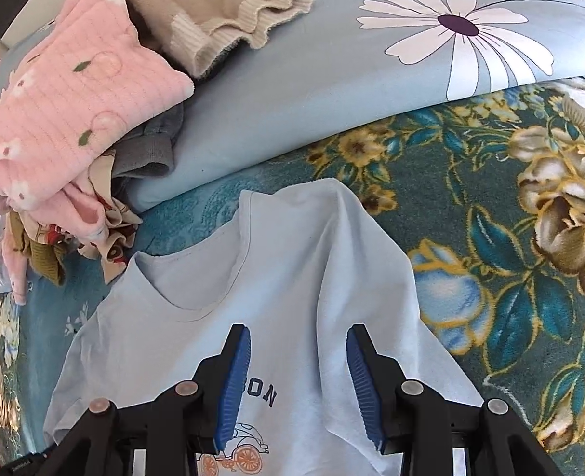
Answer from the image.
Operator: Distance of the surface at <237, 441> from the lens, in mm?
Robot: 197
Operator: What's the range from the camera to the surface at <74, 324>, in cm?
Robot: 34.8
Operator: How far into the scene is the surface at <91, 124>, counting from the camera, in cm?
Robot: 20.8
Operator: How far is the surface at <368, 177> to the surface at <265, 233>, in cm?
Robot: 10.3
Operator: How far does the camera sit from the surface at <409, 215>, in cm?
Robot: 22.7
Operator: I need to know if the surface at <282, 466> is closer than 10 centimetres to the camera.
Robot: No
